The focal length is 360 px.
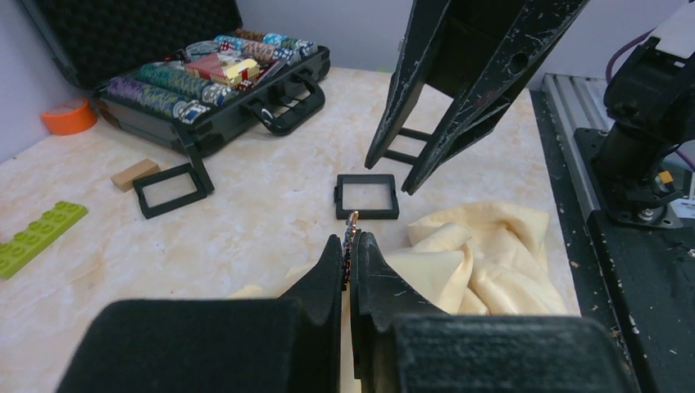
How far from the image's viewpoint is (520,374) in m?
0.03

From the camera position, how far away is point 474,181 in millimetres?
443

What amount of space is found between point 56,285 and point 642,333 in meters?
0.52

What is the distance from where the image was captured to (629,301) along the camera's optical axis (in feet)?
1.03

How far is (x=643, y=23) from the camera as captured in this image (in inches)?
23.42

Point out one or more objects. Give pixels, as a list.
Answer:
- brooch (352, 221)

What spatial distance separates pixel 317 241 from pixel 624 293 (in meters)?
0.29

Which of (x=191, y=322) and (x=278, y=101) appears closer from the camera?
(x=191, y=322)

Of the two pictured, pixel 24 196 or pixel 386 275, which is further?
pixel 24 196

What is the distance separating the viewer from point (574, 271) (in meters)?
0.36

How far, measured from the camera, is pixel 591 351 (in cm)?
3.1

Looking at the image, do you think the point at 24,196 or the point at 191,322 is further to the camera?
the point at 24,196

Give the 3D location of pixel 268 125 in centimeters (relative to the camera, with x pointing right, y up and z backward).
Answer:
(-12.0, 10.0, -50.0)

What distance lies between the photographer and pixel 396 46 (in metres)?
0.70

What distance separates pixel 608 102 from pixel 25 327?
608 millimetres

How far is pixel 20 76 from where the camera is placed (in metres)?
0.48

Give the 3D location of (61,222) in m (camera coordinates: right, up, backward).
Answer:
(-0.313, -0.028, -0.375)

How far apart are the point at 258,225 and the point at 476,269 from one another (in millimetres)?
228
